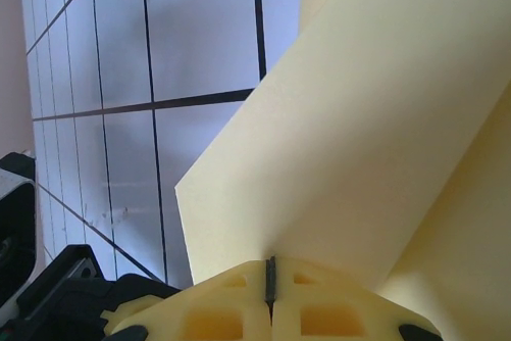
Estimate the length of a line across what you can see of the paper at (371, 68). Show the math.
Actual span ~ 4.5 cm
Endpoints: (311, 20), (468, 145)
Span in the image = sqrt((468 - 311)**2 + (145 - 20)**2) = 201 px
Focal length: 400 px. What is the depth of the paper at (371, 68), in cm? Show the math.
Depth = focal length * actual span / span in the image = 400 * 4.5 / 201 = 9.0 cm
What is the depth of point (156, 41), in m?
0.205
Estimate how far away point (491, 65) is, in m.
0.075
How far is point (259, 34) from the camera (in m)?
0.134
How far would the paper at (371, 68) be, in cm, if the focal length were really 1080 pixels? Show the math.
Depth = focal length * actual span / span in the image = 1080 * 4.5 / 201 = 24.2 cm
